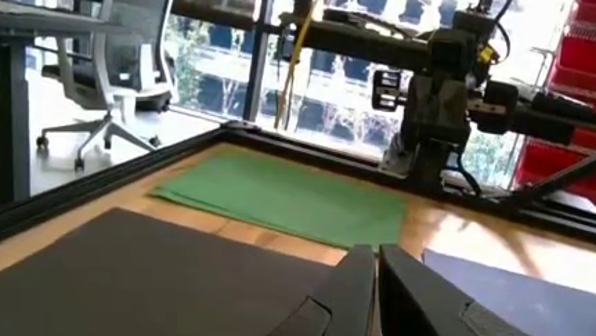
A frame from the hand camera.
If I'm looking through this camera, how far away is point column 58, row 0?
Roughly 285.6 cm from the viewpoint.
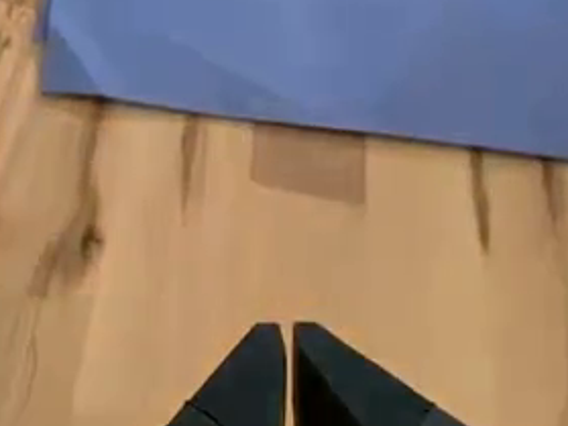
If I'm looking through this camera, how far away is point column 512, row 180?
Roughly 27.1 cm from the viewpoint.
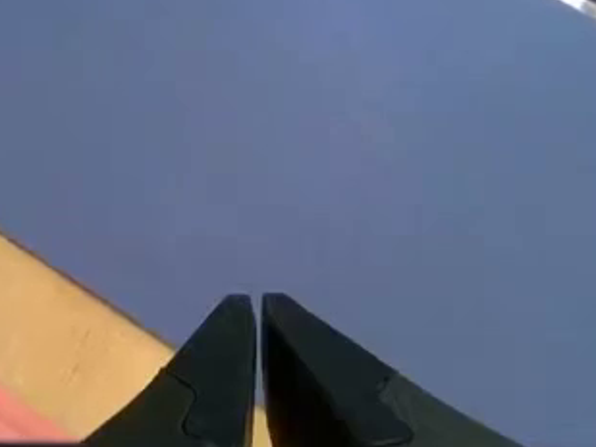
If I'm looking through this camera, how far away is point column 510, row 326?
Roughly 20.5 cm from the viewpoint.
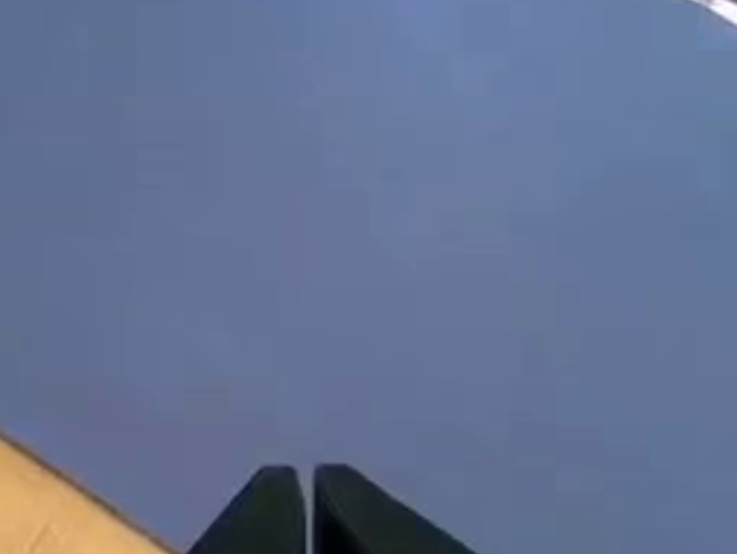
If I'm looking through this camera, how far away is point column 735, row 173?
Roughly 27.2 cm from the viewpoint.
